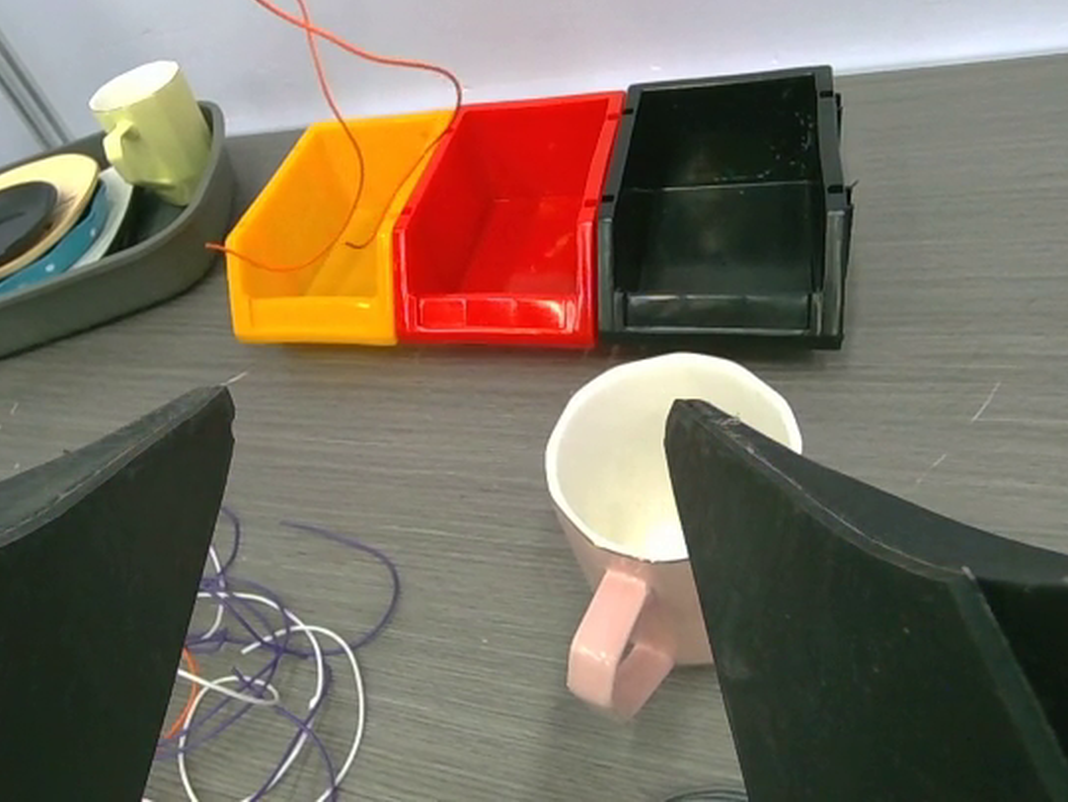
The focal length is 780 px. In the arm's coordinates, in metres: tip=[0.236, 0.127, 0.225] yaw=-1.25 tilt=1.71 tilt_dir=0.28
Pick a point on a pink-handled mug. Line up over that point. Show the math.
Pink-handled mug: at (642, 629)
Going straight down, the gripper lands at: (572, 687)
Gap right in the image ≈ 0.023 m
Gap up in the image ≈ 0.016 m
Image right, in the arm's axes = (cos(yaw), sin(yaw)) = (cos(-1.25), sin(-1.25)) = (0.315, -0.949)
Image up, in the arm's axes = (-sin(yaw), cos(yaw)) = (0.949, 0.315)
Move = gap right × image right + gap up × image up = 0.023 × (0.315, -0.949) + 0.016 × (0.949, 0.315) = (0.022, -0.017) m
Goal = tip + move = (0.236, 0.127) + (0.022, -0.017) = (0.258, 0.110) m
Distance to move = √(0.022² + (-0.017)²) = 0.028 m
Already lined up (within 0.02 m)? 0.028 ≥ 0.02, so no
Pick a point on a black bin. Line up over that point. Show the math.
Black bin: at (725, 200)
Going straight down, the gripper lands at: (572, 687)
Gap right in the image ≈ 0.122 m
Gap up in the image ≈ 0.339 m
Image right, in the arm's axes = (cos(yaw), sin(yaw)) = (cos(-1.25), sin(-1.25)) = (0.315, -0.949)
Image up, in the arm's axes = (-sin(yaw), cos(yaw)) = (0.949, 0.315)
Move = gap right × image right + gap up × image up = 0.122 × (0.315, -0.949) + 0.339 × (0.949, 0.315) = (0.360, -0.009) m
Goal = tip + move = (0.236, 0.127) + (0.360, -0.009) = (0.596, 0.118) m
Distance to move = √(0.360² + (-0.009)²) = 0.360 m
Already lined up (within 0.02 m)? 0.360 ≥ 0.02, so no
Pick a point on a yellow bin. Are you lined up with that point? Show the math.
Yellow bin: at (273, 309)
Going straight down, the gripper lands at: (572, 687)
Gap right in the image ≈ -0.173 m
Gap up in the image ≈ 0.277 m
Image right, in the arm's axes = (cos(yaw), sin(yaw)) = (cos(-1.25), sin(-1.25)) = (0.315, -0.949)
Image up, in the arm's axes = (-sin(yaw), cos(yaw)) = (0.949, 0.315)
Move = gap right × image right + gap up × image up = -0.173 × (0.315, -0.949) + 0.277 × (0.949, 0.315) = (0.208, 0.251) m
Goal = tip + move = (0.236, 0.127) + (0.208, 0.251) = (0.444, 0.378) m
Distance to move = √(0.208² + 0.251²) = 0.326 m
Lined up (within 0.02 m)? 0.326 ≥ 0.02, so no
